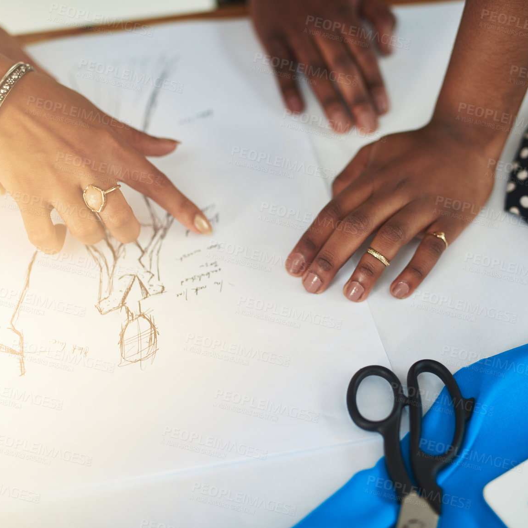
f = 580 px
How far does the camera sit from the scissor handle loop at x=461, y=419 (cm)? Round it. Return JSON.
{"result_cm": 47}
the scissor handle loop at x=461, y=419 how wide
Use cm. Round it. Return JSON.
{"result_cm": 4}
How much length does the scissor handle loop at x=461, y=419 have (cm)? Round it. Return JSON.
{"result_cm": 12}
